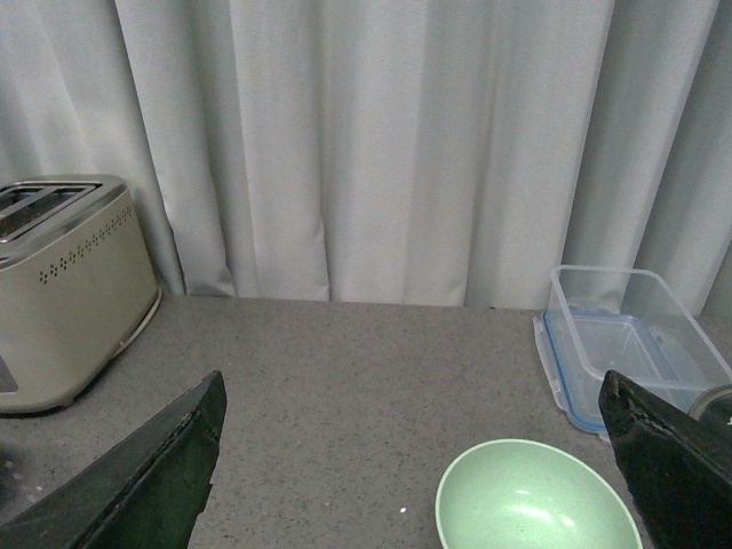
[INFO] axial distance tip to the green bowl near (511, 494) (mm): 157
[INFO] vertical gripper jog to the green bowl in wrist frame (mm; count up as positive): -267
[INFO] the green bowl lateral side vs the fingertips: right
